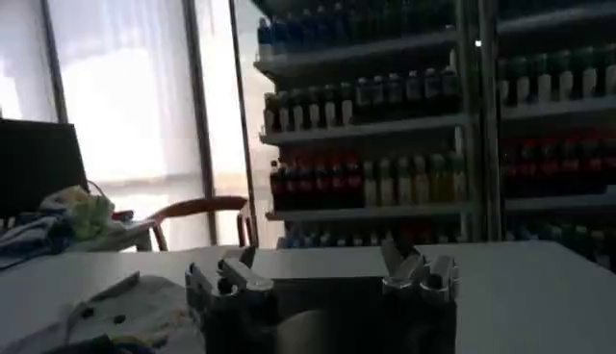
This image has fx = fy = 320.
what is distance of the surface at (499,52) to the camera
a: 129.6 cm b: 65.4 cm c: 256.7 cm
a

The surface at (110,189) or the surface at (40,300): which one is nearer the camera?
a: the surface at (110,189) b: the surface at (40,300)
b

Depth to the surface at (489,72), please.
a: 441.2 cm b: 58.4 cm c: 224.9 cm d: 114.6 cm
d

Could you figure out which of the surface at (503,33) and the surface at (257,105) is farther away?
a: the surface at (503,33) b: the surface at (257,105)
b

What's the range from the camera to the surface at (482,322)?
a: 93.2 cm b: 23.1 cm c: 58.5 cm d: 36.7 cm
d

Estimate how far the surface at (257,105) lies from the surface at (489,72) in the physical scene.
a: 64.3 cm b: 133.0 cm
b

